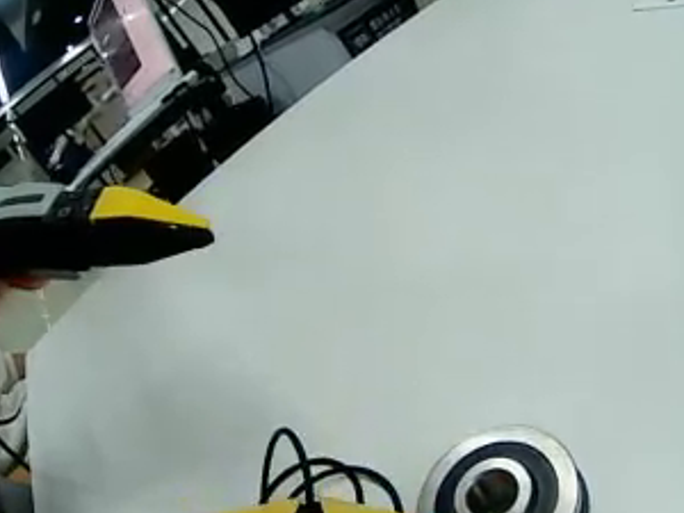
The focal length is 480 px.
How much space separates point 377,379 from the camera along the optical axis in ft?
0.599

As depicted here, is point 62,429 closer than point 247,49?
Yes

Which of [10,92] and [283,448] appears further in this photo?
[10,92]

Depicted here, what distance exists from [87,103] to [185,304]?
3.334 m

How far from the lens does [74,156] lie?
3260mm

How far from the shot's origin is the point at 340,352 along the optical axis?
0.206 m

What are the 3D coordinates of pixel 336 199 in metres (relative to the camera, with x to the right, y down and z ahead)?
(-0.004, -0.040, 0.336)

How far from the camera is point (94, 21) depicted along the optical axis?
0.771 metres

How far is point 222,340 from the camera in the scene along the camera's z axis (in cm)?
26.8

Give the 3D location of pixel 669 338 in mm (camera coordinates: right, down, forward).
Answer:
(103, 24, 125)

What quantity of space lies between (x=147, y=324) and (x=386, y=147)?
0.229m

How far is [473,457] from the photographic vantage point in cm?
11.4

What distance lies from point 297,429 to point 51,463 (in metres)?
0.201

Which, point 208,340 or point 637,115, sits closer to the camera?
point 637,115

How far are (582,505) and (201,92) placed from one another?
725 millimetres

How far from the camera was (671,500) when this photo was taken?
0.292 feet

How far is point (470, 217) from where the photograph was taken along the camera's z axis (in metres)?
0.234

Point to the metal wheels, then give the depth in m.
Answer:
(502, 507), 0.099 m
